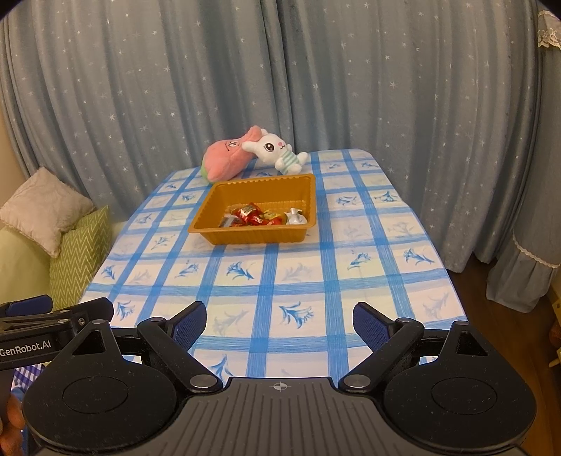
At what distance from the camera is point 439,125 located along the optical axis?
913 mm

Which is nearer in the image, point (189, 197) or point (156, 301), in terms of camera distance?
point (156, 301)

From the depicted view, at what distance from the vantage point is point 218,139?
0.997 meters

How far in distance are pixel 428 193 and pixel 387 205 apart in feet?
2.424

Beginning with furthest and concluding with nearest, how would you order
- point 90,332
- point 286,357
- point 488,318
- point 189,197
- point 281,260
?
point 488,318 > point 189,197 > point 281,260 > point 286,357 > point 90,332

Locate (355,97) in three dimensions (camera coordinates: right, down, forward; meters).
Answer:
(0.283, -0.551, 0.860)

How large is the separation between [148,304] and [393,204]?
605mm

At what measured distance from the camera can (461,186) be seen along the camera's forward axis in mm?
1028

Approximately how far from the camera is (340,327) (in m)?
0.380

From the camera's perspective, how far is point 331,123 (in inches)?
36.10

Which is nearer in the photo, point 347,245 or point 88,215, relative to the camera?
point 347,245

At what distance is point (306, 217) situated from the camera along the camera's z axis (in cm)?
59.7

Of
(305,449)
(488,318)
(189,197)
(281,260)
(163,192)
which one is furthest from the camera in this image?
(488,318)

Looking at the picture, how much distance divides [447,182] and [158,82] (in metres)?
1.355

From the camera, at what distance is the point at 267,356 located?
359mm

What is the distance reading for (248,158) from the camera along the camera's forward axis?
2.624 feet

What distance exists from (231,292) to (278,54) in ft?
2.625

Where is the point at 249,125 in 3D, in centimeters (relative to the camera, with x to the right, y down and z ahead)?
(-11.9, -43.5, 90.5)

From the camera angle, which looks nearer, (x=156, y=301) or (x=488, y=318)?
(x=156, y=301)

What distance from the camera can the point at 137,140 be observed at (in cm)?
97.2

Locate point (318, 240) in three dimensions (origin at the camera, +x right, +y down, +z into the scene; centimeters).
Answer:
(7.9, -0.5, 55.3)

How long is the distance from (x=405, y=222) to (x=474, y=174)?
78.0cm

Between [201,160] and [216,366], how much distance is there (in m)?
0.905
